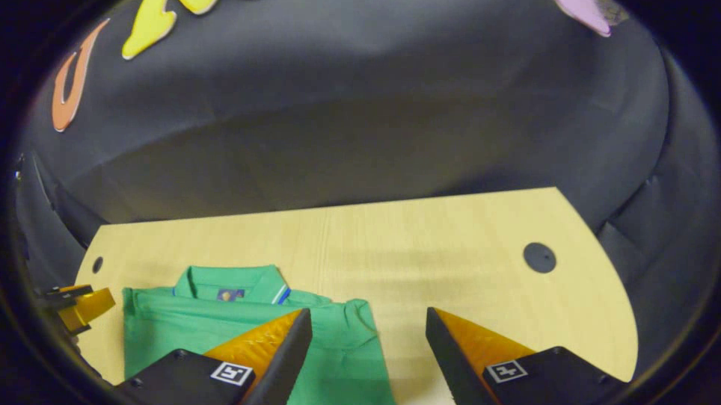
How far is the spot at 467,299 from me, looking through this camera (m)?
around 0.227 meters

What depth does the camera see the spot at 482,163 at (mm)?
around 308 millimeters

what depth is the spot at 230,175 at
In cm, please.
around 30.0 centimeters

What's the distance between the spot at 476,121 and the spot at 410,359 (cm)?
around 30.6 centimeters

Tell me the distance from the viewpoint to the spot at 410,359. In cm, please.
around 18.2 centimeters

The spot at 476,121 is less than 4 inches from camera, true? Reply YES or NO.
NO

